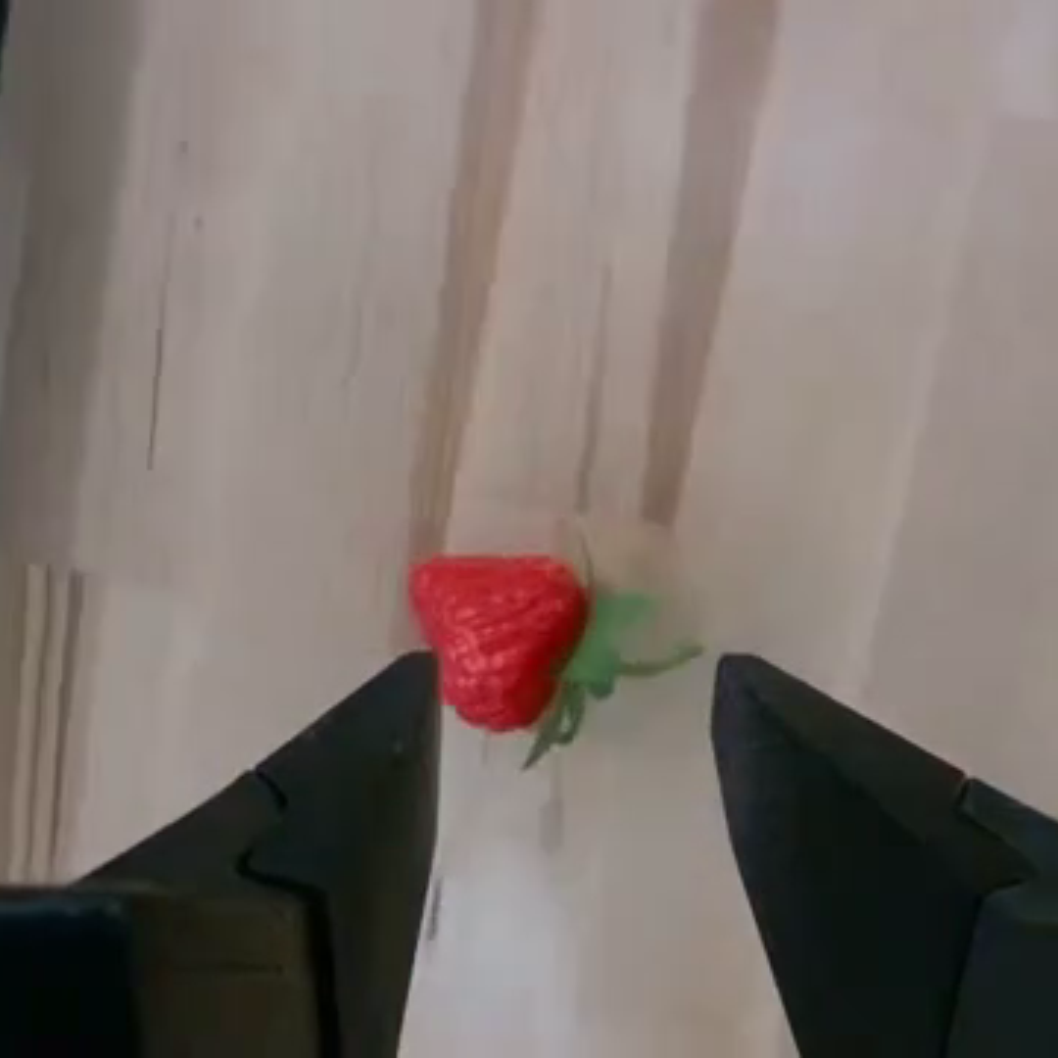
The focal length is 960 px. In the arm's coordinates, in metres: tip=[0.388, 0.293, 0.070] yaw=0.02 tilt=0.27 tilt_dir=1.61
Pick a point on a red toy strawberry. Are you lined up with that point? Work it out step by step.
Red toy strawberry: pixel (524, 630)
Where the gripper would land: (572, 625)
Error right in the image ≈ -0.008 m
Error up in the image ≈ -0.001 m
Image right, in the arm's axes = (cos(yaw), sin(yaw)) = (cos(0.02), sin(0.02)) = (1.000, 0.020)
Image up, in the arm's axes = (-sin(yaw), cos(yaw)) = (-0.020, 1.000)
Move = error right × image right + error up × image up = -0.008 × (1.000, 0.020) + (-0.001) × (-0.020, 1.000) = (-0.008, -0.001) m
Target = tip + move = (0.388, 0.293) + (-0.008, -0.001) = (0.380, 0.292) m
Length of the move = √((-0.008)² + (-0.001)²) = 0.008 m
Lined up (within 0.02 m)? 0.008 < 0.02, so yes
